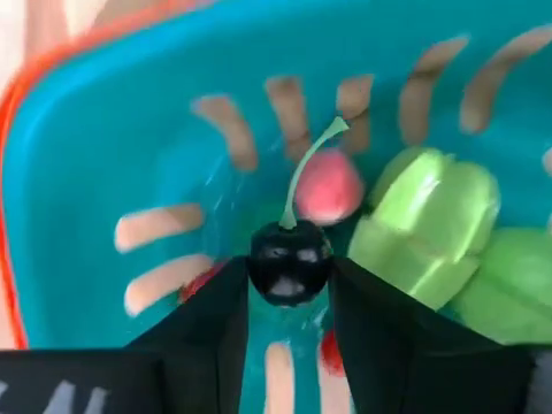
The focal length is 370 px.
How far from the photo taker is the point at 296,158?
0.17m

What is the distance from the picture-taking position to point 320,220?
152 mm

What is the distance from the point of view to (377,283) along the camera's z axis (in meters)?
0.09

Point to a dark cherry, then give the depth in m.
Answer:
(288, 260), 0.099 m

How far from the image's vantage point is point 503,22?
0.332ft

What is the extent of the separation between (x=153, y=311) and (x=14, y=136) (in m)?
0.09

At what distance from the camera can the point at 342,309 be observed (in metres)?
0.09

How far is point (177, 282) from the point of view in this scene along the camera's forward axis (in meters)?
0.18

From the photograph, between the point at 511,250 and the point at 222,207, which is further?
the point at 222,207

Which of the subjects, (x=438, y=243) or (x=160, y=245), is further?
(x=160, y=245)

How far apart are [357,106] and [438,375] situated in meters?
0.13

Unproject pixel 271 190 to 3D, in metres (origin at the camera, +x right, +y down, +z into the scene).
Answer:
(-0.002, -0.008, 0.179)

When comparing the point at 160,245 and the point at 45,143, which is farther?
the point at 160,245

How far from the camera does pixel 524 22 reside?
10.4 cm

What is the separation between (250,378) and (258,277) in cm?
10.8

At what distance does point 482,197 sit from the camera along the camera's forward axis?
13.0cm

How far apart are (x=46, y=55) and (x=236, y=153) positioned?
0.379 ft

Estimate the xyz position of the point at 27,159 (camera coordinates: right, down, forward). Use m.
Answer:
(-0.067, -0.013, 0.096)
